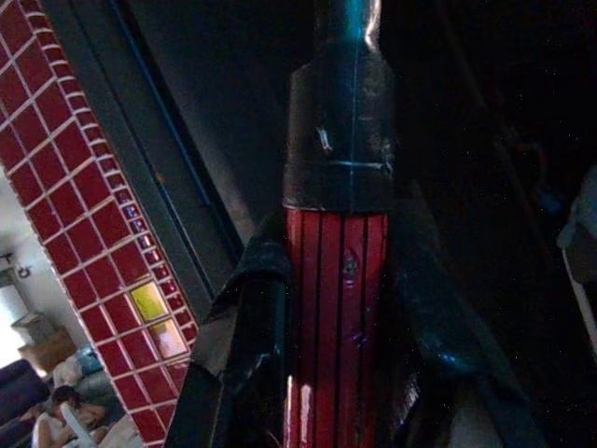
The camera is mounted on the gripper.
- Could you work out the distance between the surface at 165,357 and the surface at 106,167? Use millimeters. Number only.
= 241
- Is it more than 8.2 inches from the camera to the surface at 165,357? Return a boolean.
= true
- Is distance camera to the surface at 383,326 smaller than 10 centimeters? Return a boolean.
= true
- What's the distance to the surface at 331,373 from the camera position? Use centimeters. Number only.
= 7.5
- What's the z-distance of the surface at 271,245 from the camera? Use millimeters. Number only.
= 76
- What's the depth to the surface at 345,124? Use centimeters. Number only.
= 6.6
